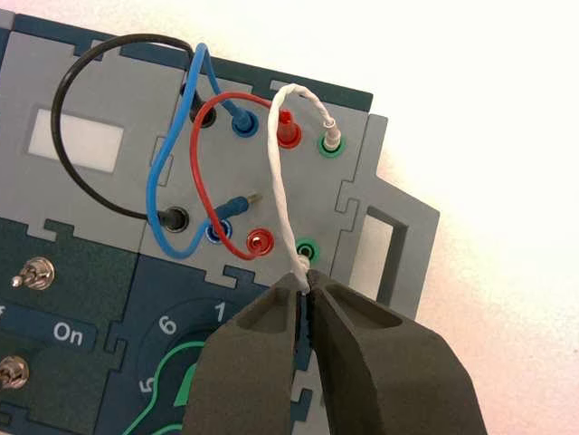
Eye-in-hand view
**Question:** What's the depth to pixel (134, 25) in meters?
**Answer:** About 0.287 m.

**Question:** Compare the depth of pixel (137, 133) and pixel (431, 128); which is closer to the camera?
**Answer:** Pixel (137, 133) is nearer the lens.

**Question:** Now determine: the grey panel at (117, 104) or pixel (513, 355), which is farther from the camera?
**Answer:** Pixel (513, 355) is further.

